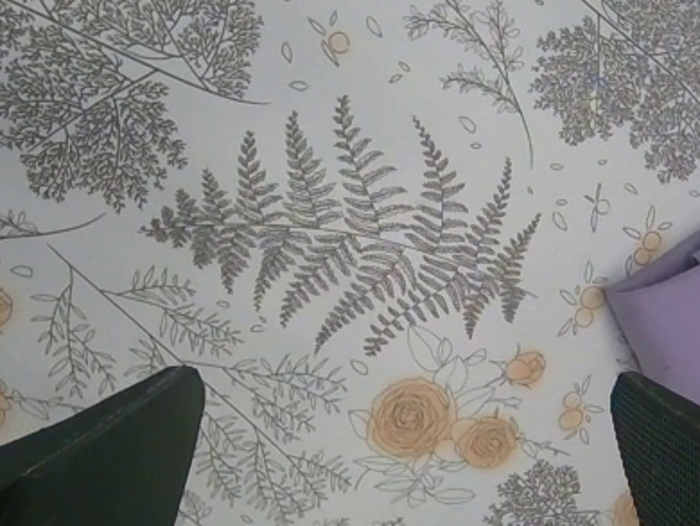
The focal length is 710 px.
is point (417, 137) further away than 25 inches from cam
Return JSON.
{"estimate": false}

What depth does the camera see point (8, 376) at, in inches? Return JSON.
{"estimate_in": 10.6}

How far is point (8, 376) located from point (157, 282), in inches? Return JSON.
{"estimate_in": 2.6}

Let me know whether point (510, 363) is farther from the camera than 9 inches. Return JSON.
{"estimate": true}

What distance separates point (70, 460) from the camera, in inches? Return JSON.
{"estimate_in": 3.8}

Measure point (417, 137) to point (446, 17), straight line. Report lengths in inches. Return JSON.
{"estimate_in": 1.8}

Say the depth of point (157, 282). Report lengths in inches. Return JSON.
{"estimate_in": 10.7}

